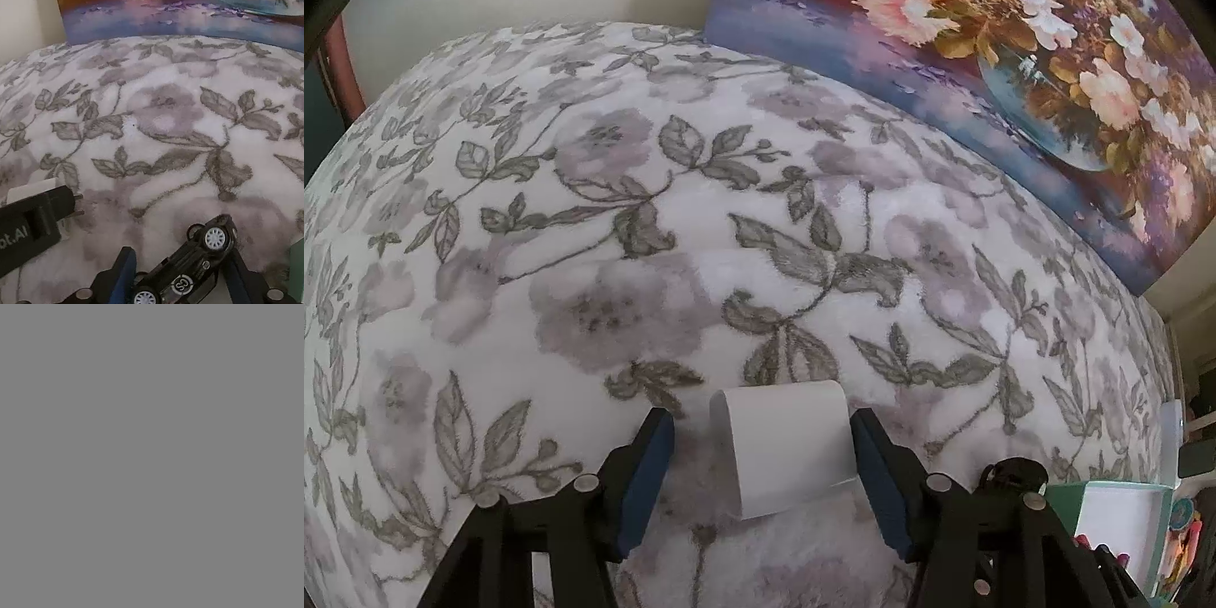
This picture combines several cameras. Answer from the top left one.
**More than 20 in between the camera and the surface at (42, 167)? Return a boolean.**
false

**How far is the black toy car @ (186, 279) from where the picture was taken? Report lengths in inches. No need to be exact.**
3

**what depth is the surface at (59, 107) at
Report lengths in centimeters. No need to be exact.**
23

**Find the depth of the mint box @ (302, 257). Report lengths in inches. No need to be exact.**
3

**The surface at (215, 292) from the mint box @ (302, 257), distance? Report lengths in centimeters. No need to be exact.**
5

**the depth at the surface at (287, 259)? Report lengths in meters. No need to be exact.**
0.10

